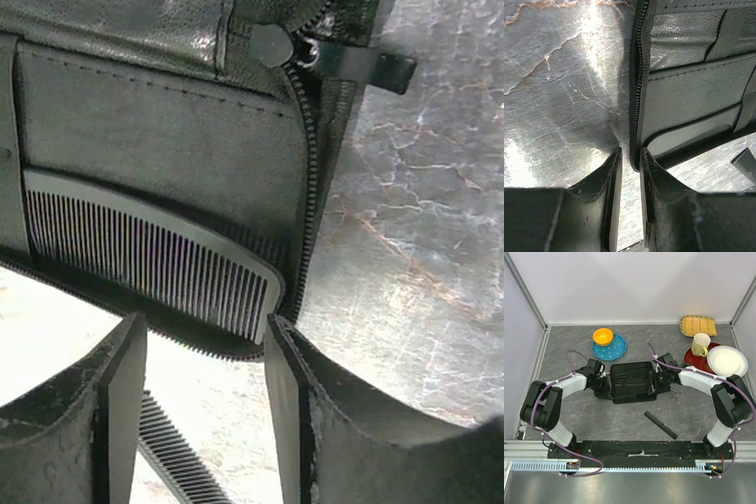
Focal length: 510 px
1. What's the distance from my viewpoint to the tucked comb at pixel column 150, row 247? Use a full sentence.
The z-distance from the camera to the tucked comb at pixel column 150, row 247 is 0.164 m.
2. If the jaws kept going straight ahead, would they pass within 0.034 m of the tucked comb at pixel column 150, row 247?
Yes
